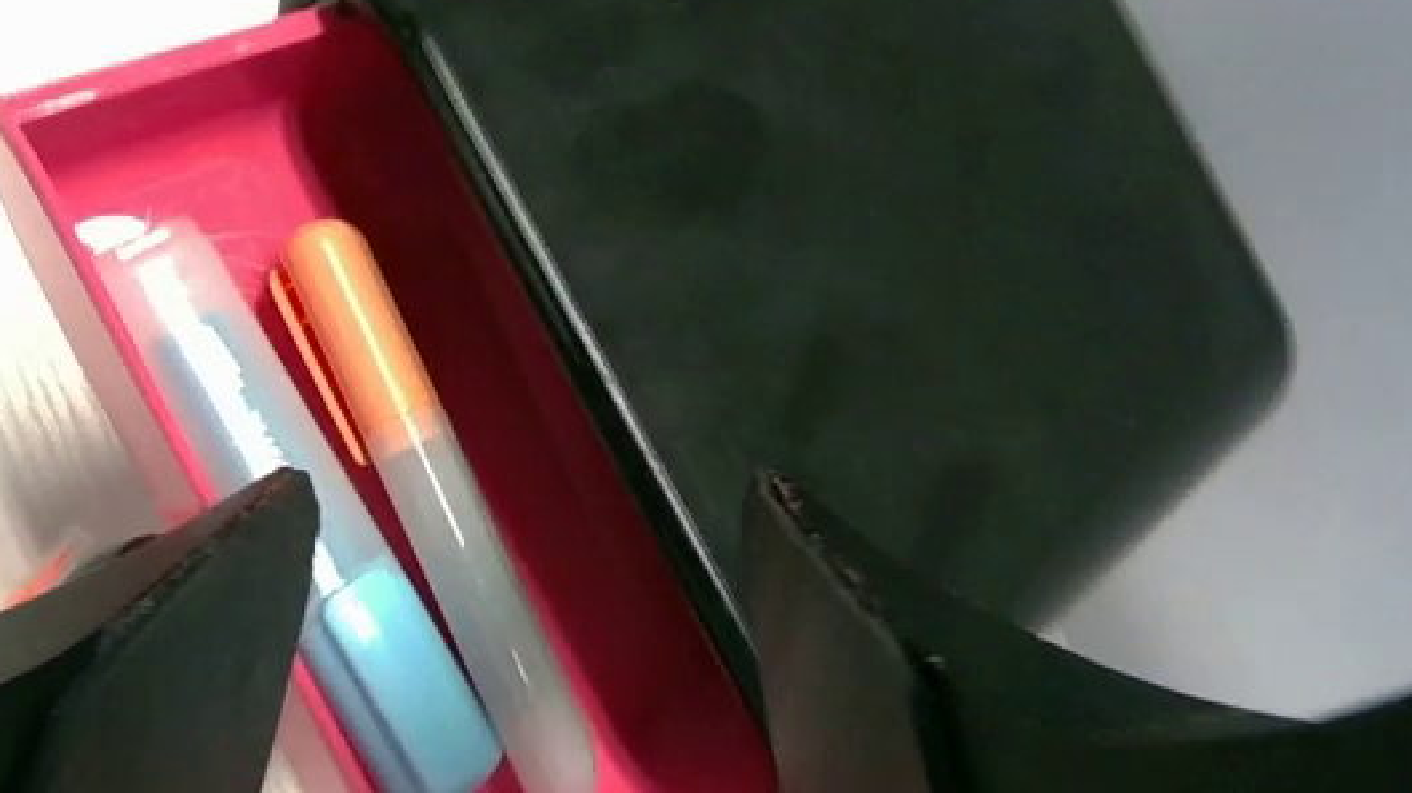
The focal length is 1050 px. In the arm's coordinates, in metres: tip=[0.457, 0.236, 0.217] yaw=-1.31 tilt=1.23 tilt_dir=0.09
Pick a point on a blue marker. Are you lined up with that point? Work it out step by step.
Blue marker: pixel (377, 658)
Going straight down, the gripper lands at: (415, 544)
Gap right in the picture ≈ -0.007 m
Gap up in the picture ≈ -0.021 m
Picture right, in the arm's axes = (cos(yaw), sin(yaw)) = (cos(-1.31), sin(-1.31)) = (0.258, -0.966)
Picture up, in the arm's axes = (-sin(yaw), cos(yaw)) = (0.966, 0.258)
Move = gap right × picture right + gap up × picture up = -0.007 × (0.258, -0.966) + (-0.021) × (0.966, 0.258) = (-0.022, 0.001) m
Goal = tip + move = (0.457, 0.236) + (-0.022, 0.001) = (0.435, 0.237) m
Distance to move = √((-0.022)² + 0.001²) = 0.022 m
Lined up (within 0.02 m)? 0.022 ≥ 0.02, so no
